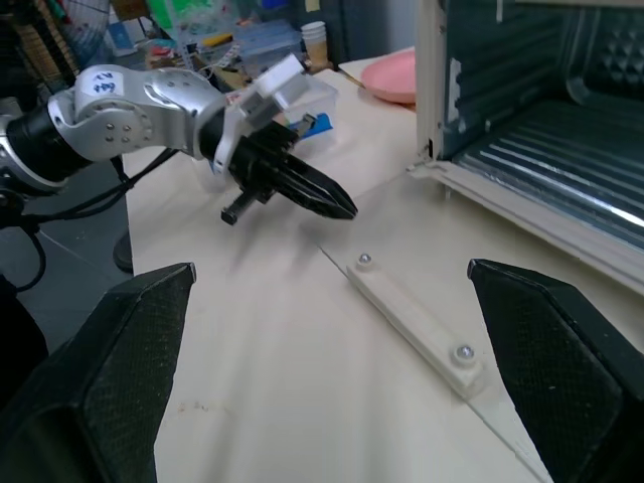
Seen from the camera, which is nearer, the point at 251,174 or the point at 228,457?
the point at 228,457

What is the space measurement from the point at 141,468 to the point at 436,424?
0.187 meters

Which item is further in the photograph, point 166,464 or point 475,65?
point 475,65

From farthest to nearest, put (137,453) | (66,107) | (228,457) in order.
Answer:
(66,107) → (228,457) → (137,453)

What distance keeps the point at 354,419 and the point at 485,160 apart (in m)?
0.247

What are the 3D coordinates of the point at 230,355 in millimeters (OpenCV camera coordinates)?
(-59, 82, 278)

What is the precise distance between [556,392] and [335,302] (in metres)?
0.231

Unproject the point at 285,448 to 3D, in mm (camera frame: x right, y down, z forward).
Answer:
(-17, 118, 222)

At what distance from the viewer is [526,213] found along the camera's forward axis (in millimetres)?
288

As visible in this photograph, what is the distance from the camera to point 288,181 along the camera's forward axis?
32.6 centimetres

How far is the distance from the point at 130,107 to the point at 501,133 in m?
0.326

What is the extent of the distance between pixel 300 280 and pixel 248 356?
7.6 cm

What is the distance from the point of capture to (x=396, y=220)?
0.356 m

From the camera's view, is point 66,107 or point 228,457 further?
point 66,107

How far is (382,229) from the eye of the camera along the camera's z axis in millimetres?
350

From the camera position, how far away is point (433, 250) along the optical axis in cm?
31.8

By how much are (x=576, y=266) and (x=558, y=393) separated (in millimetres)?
251

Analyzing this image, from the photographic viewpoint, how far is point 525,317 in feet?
0.257

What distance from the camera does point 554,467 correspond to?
0.225ft

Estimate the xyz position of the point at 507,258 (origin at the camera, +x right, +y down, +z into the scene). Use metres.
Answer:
(0.144, 0.014, 0.295)

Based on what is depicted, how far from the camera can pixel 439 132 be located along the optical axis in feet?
1.156

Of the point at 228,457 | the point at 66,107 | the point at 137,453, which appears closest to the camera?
the point at 137,453

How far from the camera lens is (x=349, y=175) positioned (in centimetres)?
43.2
